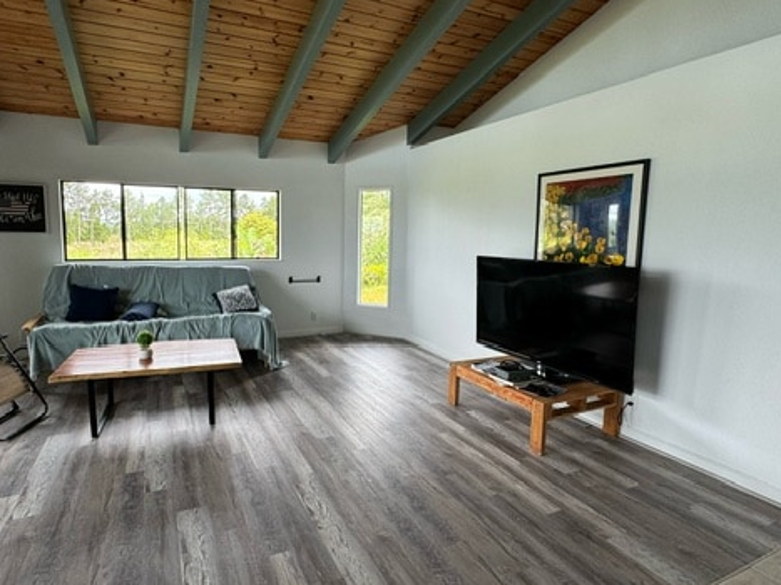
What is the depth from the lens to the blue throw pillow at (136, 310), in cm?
445.7
